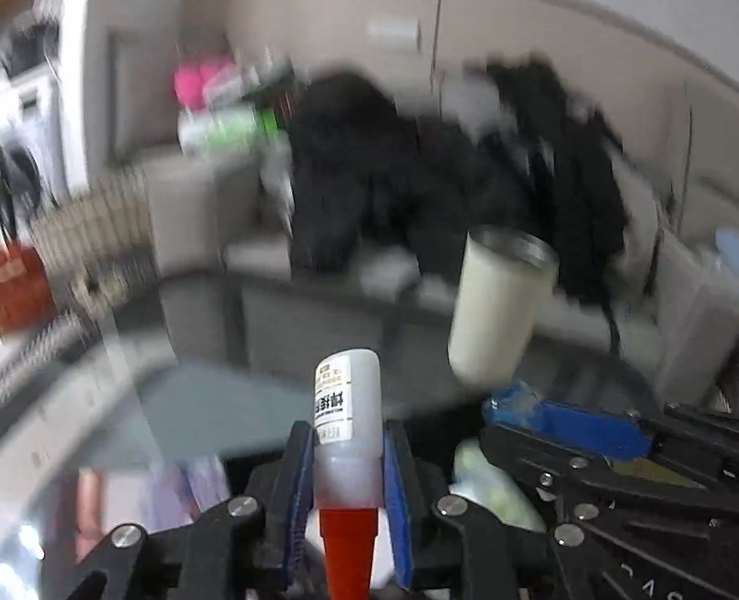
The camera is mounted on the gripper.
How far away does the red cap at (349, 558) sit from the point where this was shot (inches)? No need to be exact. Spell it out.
Four inches
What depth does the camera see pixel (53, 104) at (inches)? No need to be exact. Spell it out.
Thirty-three inches
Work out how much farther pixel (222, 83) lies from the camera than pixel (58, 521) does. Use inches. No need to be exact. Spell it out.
Thirty-three inches
